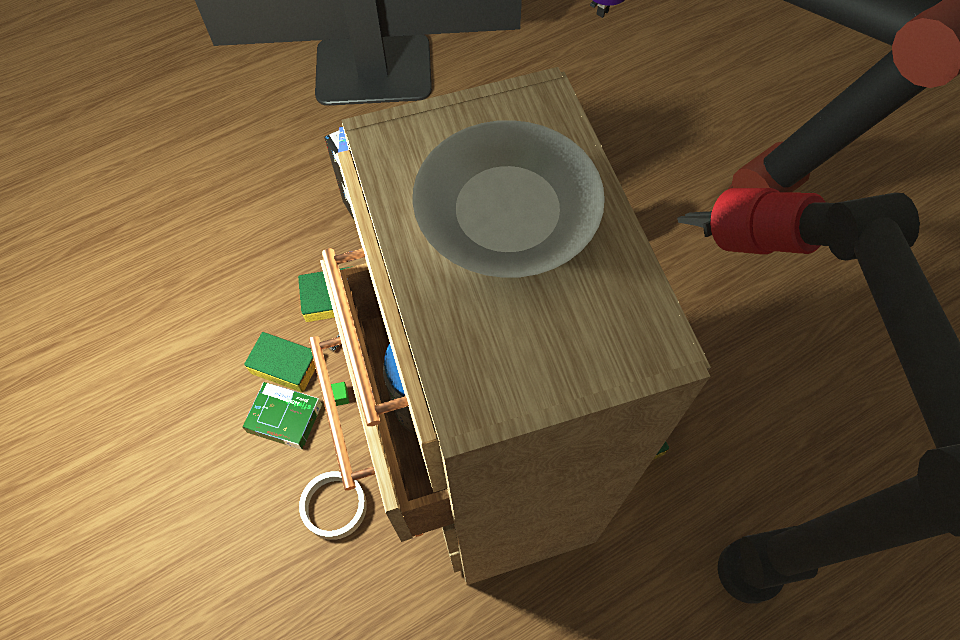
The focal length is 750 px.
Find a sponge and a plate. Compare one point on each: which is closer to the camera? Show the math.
Sponge: at (281, 362), depth ≈ 114.4 cm
Plate: at (508, 198), depth ≈ 57.7 cm
Compare the depths: 57.7 < 114.4
Closer: plate
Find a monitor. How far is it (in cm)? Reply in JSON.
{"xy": [366, 34], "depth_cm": 134.1}
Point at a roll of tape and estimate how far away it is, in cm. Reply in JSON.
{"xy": [310, 492], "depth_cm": 107.5}
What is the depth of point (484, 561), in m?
0.901
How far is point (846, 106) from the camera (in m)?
0.984
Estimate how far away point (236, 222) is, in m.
1.302
